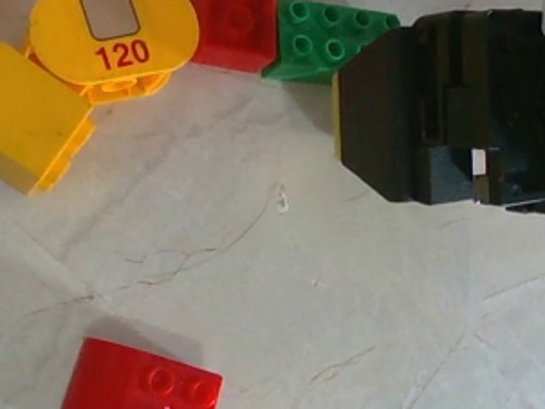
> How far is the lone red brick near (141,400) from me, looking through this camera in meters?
0.245
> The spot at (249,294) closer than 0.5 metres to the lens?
Yes.
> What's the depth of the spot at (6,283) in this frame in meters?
0.246
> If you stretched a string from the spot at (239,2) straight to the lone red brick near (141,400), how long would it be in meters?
0.156
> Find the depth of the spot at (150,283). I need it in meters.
0.270
